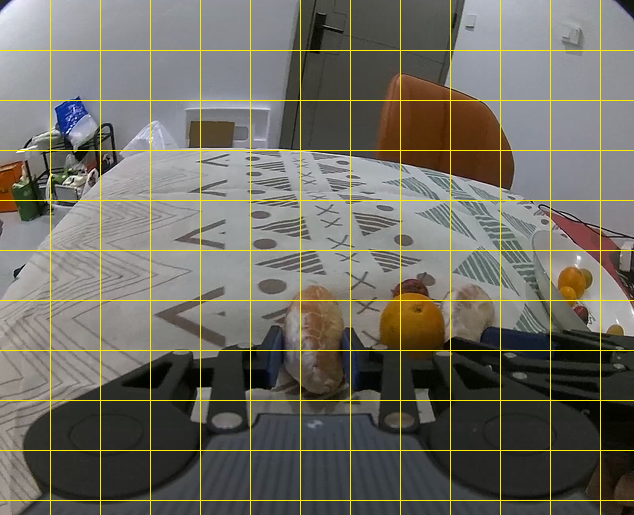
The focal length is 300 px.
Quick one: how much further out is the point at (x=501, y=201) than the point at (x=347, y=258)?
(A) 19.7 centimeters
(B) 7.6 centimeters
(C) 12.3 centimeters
(A)
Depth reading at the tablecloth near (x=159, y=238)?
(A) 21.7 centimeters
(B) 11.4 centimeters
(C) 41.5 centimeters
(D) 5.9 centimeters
(A)
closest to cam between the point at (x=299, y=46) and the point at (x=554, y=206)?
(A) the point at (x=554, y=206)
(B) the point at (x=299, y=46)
(A)
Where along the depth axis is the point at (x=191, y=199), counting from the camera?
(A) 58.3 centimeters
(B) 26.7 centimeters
(B)
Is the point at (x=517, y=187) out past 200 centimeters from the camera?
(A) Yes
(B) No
(B)
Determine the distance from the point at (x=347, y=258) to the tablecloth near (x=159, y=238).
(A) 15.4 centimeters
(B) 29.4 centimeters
(A)
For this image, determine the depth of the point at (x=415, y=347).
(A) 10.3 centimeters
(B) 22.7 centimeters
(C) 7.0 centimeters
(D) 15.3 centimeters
(D)
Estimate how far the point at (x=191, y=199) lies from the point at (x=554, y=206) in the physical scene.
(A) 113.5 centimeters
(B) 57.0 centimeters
(A)
